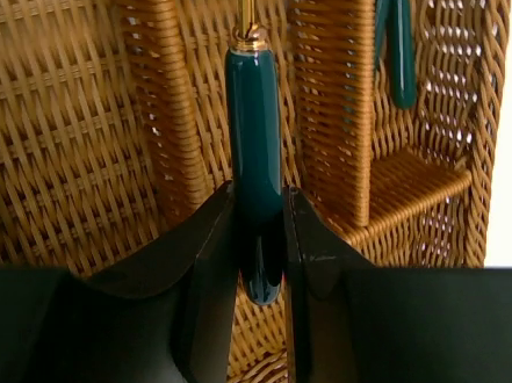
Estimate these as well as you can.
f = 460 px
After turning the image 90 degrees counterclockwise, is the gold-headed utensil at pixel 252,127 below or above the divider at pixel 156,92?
above

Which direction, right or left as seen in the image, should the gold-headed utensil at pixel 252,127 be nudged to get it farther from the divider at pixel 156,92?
right

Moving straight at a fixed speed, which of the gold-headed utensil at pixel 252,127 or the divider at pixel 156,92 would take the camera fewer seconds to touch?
the gold-headed utensil

